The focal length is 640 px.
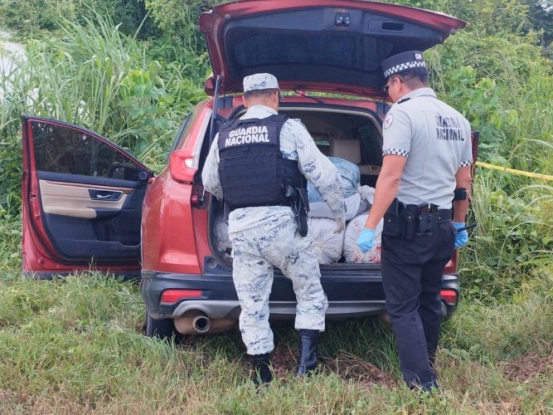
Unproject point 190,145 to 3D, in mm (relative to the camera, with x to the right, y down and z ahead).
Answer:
(-453, -325, 3367)

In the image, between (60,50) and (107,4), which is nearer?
(60,50)

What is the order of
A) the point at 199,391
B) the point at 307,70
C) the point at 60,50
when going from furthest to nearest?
the point at 60,50, the point at 307,70, the point at 199,391

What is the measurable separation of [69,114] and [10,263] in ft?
5.67

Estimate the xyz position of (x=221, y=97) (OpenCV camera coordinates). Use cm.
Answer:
(-31, -63, 365)

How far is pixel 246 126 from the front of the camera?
307cm

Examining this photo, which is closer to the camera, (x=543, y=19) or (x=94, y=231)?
(x=94, y=231)

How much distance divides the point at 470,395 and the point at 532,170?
368cm

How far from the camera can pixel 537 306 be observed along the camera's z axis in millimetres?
3706

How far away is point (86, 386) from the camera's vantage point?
2961mm

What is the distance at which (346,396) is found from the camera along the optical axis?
2.77 metres

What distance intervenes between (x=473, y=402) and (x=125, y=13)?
27.6 ft

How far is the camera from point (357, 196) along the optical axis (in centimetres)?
377

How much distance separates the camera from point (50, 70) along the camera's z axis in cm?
639

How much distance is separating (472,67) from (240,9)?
5664mm

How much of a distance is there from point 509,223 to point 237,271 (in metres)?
2.56

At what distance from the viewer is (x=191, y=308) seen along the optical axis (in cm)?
303

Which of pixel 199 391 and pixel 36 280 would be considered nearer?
pixel 199 391

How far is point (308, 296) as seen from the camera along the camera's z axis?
122 inches

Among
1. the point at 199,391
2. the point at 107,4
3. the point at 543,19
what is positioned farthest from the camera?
the point at 543,19

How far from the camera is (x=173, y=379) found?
9.88 feet

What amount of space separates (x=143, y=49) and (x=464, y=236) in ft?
17.8

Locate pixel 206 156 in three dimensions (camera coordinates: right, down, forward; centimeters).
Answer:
(-37, -27, 339)
